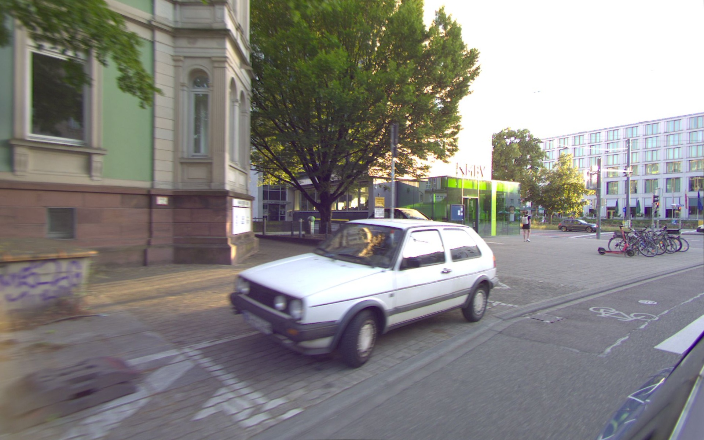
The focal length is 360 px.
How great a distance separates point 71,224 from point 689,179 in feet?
344

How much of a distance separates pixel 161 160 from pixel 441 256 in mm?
7386

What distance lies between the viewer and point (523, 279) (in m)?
8.35

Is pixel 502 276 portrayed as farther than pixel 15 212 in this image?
Yes

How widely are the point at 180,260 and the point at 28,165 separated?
3451mm

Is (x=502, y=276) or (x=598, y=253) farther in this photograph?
(x=598, y=253)

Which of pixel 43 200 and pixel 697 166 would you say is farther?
pixel 697 166

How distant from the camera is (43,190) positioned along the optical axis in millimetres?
7314

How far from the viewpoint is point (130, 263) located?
8322 millimetres

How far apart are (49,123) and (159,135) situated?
23.8ft

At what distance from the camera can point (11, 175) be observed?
700 cm

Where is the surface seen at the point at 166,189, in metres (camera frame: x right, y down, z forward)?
(-4.46, -0.63, 8.98)

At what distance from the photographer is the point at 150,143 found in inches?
349

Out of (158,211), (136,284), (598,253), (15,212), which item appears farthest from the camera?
(598,253)

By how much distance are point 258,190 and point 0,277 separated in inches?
1236

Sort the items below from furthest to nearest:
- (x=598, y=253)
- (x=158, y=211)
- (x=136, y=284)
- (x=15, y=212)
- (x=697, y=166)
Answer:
1. (x=697, y=166)
2. (x=598, y=253)
3. (x=158, y=211)
4. (x=15, y=212)
5. (x=136, y=284)

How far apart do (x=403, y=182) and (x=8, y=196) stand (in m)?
23.0

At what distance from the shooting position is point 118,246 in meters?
8.21

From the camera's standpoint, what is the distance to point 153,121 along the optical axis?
8.90 metres

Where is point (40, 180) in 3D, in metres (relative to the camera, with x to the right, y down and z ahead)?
(-6.17, -0.68, 7.31)

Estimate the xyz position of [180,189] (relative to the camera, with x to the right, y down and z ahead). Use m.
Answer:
(-4.14, -0.63, 9.04)

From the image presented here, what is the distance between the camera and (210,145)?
9.22 metres

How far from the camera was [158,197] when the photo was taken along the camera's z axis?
8.84 m
